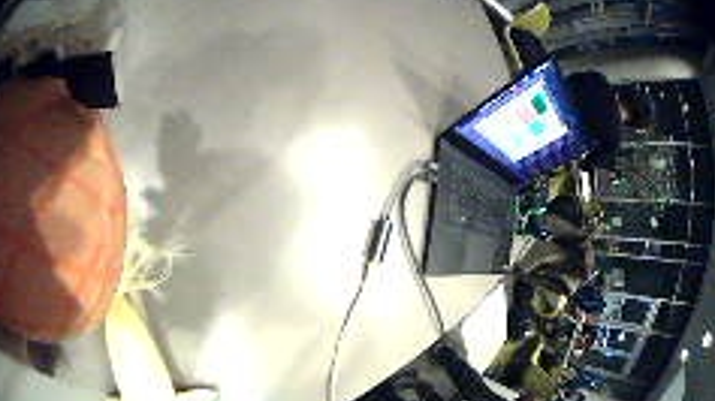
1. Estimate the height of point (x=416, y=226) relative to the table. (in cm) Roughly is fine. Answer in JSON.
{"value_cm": 0}
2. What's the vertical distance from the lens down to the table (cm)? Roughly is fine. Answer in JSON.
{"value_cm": 26}
